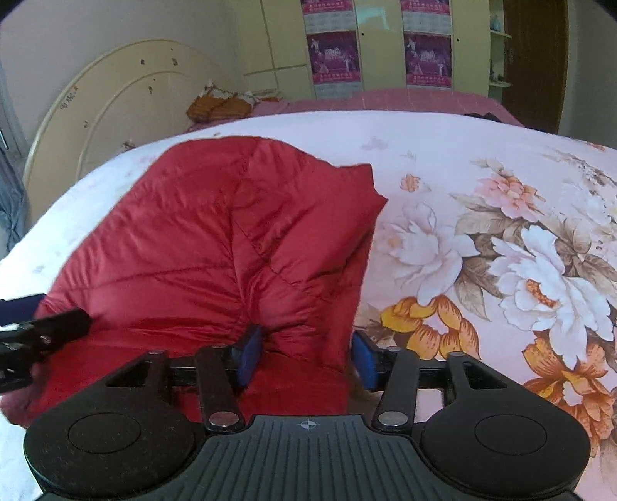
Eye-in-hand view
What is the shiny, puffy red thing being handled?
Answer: a folded padded garment
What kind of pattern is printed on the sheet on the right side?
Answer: floral
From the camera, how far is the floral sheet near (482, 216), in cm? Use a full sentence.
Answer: The camera is separated from the floral sheet near (482, 216) by 24.8 cm.
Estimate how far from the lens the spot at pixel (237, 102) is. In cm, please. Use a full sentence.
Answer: The range from the camera to the spot at pixel (237, 102) is 147.2 cm.
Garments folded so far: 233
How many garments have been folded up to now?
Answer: 233 garments
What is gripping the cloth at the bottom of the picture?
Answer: gripper
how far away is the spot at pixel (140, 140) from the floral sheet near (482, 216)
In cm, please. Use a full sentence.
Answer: As the crow flies, the floral sheet near (482, 216) to the spot at pixel (140, 140) is 134.3 cm.
